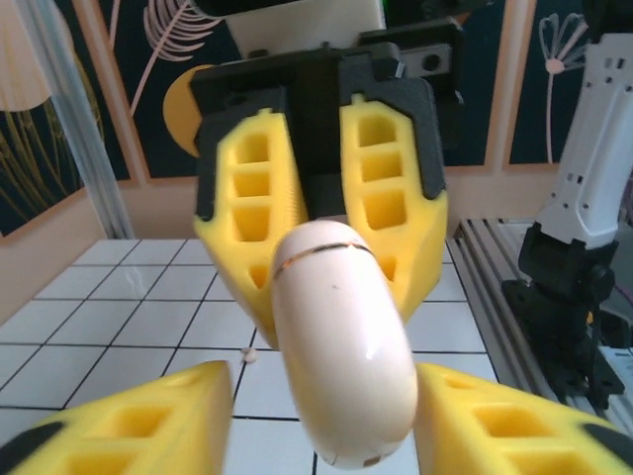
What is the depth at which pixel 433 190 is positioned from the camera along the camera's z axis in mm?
97

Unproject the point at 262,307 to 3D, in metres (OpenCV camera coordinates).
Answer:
(-0.012, 0.016, 0.092)

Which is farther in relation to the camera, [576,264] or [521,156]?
[521,156]

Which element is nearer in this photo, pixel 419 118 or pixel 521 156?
pixel 419 118

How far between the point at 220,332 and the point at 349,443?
0.513 m

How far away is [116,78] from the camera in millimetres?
711

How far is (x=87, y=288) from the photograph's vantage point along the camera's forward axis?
2.174ft

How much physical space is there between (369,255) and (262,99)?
7.2 cm

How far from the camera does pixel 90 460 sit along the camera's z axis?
5.6 centimetres

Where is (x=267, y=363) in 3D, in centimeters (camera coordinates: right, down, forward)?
(-5.9, 15.5, 48.9)

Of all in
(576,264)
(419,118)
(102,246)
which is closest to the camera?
(419,118)

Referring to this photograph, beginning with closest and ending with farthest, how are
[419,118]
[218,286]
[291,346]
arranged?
[291,346] < [419,118] < [218,286]

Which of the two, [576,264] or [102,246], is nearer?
[576,264]

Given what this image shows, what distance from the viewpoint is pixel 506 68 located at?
2.099 feet

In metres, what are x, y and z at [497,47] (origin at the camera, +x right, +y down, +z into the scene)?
(0.294, -0.311, 0.626)

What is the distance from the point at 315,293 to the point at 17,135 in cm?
76.3

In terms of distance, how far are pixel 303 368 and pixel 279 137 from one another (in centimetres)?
7.1

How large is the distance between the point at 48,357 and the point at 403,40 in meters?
0.599

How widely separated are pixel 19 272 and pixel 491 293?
0.742 metres

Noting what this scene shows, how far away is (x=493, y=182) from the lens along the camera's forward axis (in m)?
0.737

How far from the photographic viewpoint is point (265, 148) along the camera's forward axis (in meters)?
0.118

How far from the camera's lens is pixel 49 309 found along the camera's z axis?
0.618 meters

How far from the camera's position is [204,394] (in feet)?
0.241
